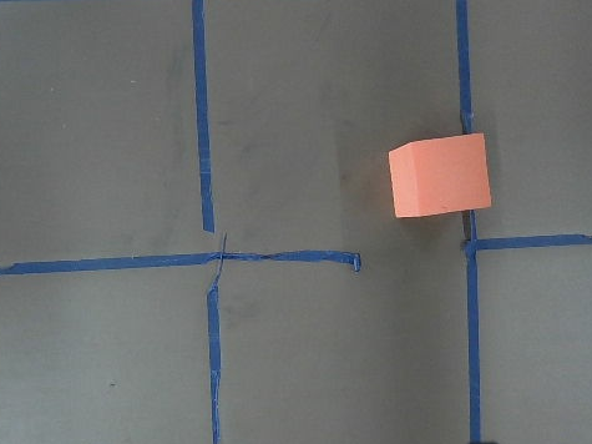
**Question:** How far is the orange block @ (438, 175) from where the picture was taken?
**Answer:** Approximately 46.1 cm

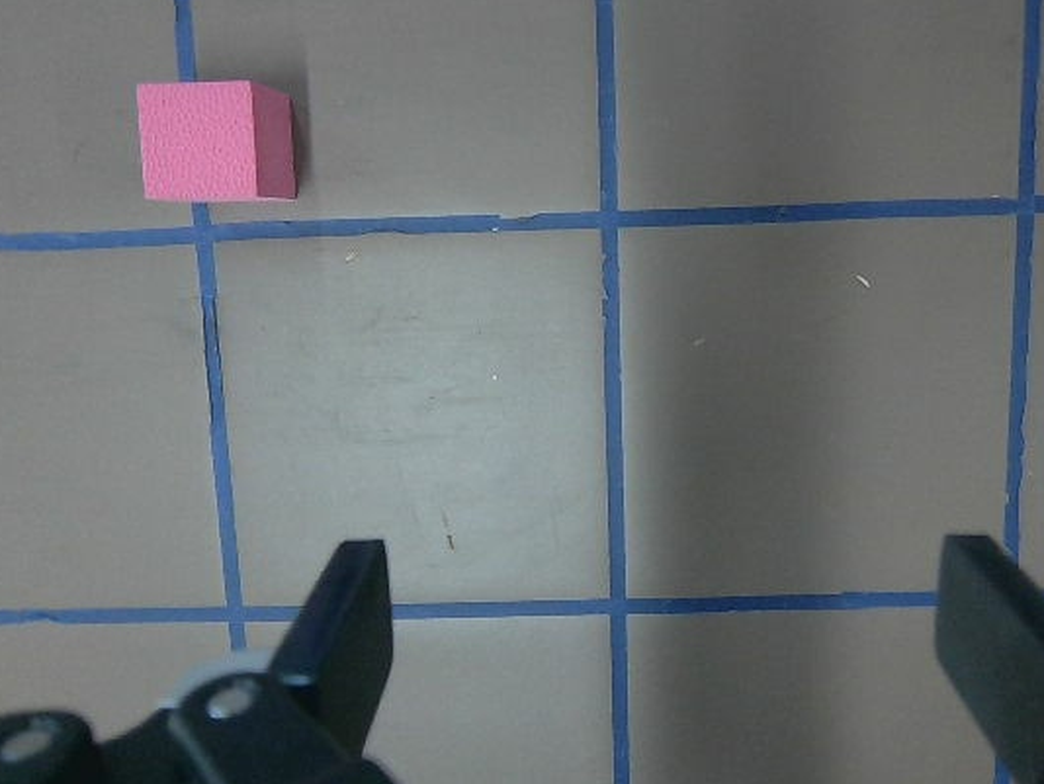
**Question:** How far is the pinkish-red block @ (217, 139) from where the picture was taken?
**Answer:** Approximately 46.9 cm

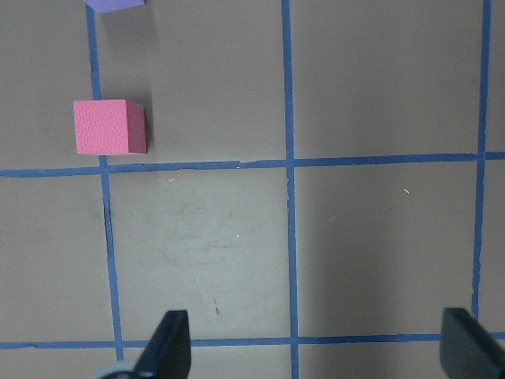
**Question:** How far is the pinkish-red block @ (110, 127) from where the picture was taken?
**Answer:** Approximately 47.0 cm

